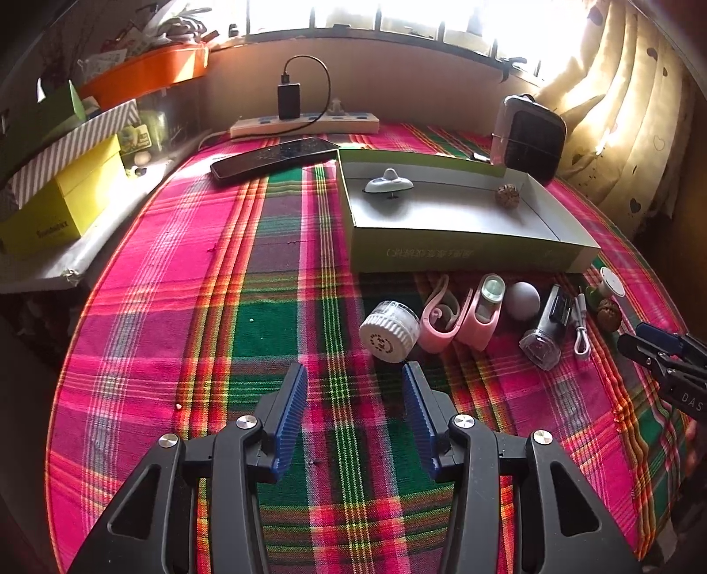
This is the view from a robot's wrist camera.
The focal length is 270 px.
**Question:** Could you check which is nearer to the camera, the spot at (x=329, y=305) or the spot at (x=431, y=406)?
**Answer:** spot at (x=431, y=406)

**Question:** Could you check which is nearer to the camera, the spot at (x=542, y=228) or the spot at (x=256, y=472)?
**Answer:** spot at (x=256, y=472)

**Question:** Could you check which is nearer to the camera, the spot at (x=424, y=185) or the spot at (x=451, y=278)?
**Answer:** spot at (x=451, y=278)

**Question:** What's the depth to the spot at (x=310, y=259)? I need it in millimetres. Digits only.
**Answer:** 183

